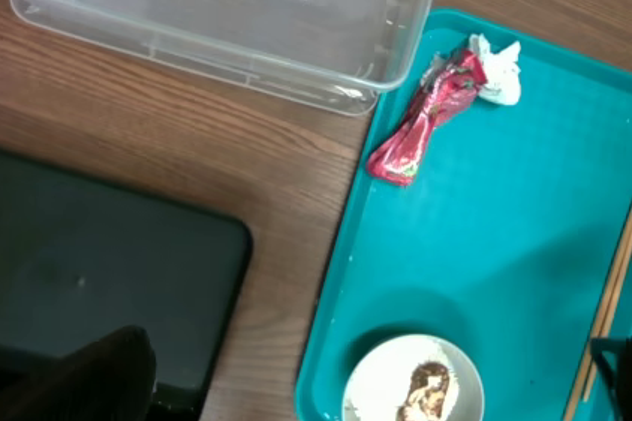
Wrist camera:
Would the bowl at (381, 375) remain out of reach after the fingertips travel 24 centimetres straight toward it? Return a boolean.
Answer: true
To get to the tray at (471, 261), what vertical direction in the photo does the bowl at (381, 375) need to move in?
Answer: up
If the gripper were moved to the right, would it end up farther from the tray at (471, 261)? Return a boolean.
Answer: false
